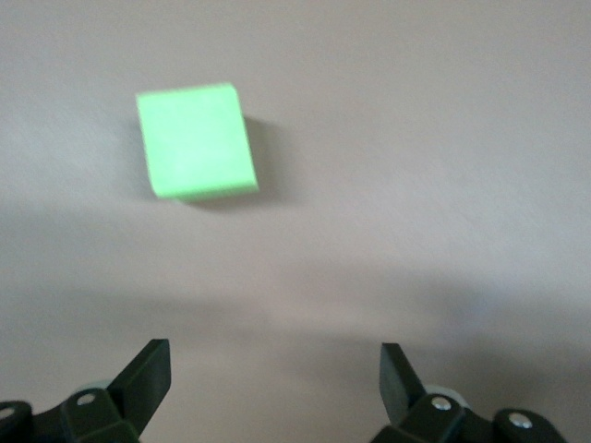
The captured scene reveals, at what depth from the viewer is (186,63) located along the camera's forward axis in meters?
0.270

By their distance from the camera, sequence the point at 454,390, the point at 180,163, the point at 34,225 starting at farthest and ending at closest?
1. the point at 454,390
2. the point at 34,225
3. the point at 180,163

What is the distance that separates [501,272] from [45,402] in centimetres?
37.3

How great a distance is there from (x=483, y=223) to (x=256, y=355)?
21.2 centimetres

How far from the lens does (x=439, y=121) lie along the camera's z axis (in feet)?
0.939

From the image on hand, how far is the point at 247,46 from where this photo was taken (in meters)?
0.273

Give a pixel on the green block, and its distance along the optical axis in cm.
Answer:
[195, 139], 21.5 cm

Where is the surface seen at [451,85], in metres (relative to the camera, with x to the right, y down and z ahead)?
(0.123, -0.113, 0.286)

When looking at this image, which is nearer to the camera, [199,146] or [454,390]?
[199,146]

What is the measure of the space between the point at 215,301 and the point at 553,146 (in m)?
0.303

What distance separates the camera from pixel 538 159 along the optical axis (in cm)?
29.4

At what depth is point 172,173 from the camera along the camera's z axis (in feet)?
0.704

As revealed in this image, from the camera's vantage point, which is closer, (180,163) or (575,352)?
(180,163)

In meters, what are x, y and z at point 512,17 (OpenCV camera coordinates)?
(0.174, -0.169, 0.288)

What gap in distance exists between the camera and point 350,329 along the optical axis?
0.285 metres

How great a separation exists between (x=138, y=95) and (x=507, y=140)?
0.294 m

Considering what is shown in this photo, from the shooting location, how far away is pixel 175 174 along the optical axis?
215mm

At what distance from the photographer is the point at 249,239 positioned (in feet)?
0.910
